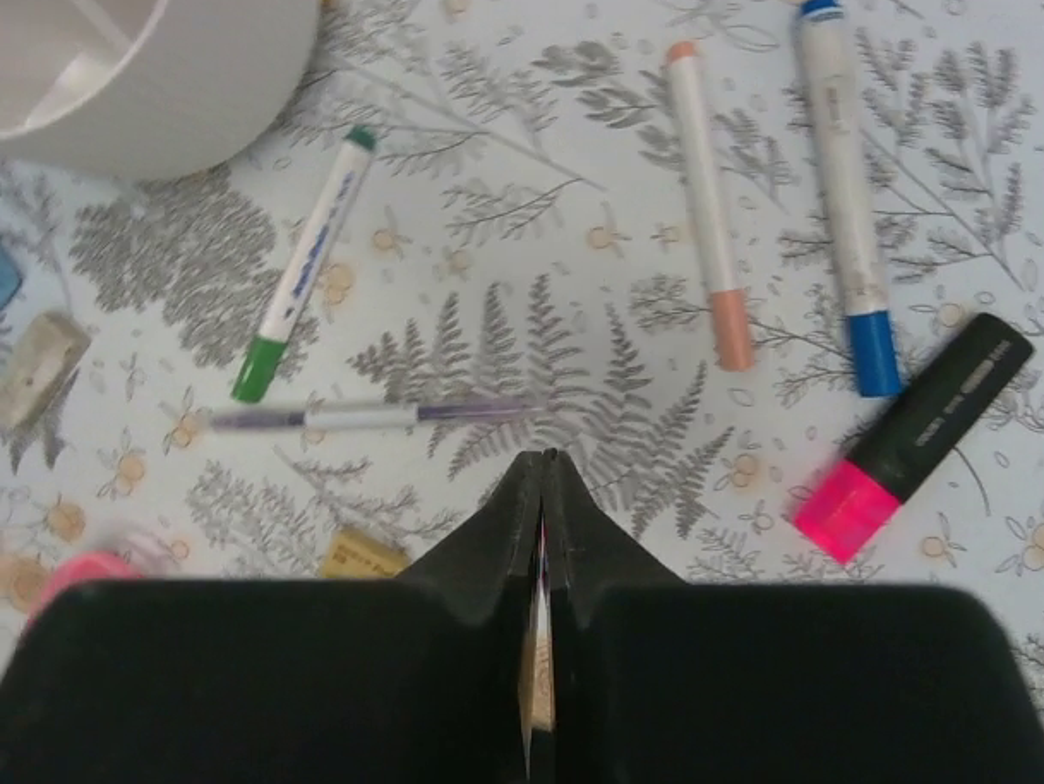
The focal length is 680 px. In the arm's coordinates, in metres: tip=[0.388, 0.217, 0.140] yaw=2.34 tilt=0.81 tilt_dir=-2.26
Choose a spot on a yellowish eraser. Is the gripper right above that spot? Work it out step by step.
Yellowish eraser: at (355, 556)
Going straight down, the gripper lands at: (584, 406)
Error right in the image ≈ -0.094 m
Error up in the image ≈ -0.062 m
Image right, in the arm's axes = (cos(yaw), sin(yaw)) = (cos(2.34), sin(2.34)) = (-0.696, 0.718)
Image up, in the arm's axes = (-sin(yaw), cos(yaw)) = (-0.718, -0.696)
Move = error right · image right + error up · image up = -0.094 · (-0.696, 0.718) + (-0.062) · (-0.718, -0.696) = (0.110, -0.024) m
Target = tip + move = (0.388, 0.217) + (0.110, -0.024) = (0.498, 0.193) m
Distance to move = √(0.110² + (-0.024)²) = 0.113 m
Lined up (within 0.02 m)? 0.113 ≥ 0.02, so no
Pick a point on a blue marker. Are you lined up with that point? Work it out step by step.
Blue marker: at (825, 45)
Going straight down, the gripper lands at: (584, 406)
Error right in the image ≈ 0.086 m
Error up in the image ≈ 0.129 m
Image right, in the arm's axes = (cos(yaw), sin(yaw)) = (cos(2.34), sin(2.34)) = (-0.696, 0.718)
Image up, in the arm's axes = (-sin(yaw), cos(yaw)) = (-0.718, -0.696)
Move = error right · image right + error up · image up = 0.086 · (-0.696, 0.718) + 0.129 · (-0.718, -0.696) = (-0.152, -0.028) m
Target = tip + move = (0.388, 0.217) + (-0.152, -0.028) = (0.236, 0.189) m
Distance to move = √((-0.152)² + (-0.028)²) = 0.155 m
Lined up (within 0.02 m)? 0.155 ≥ 0.02, so no
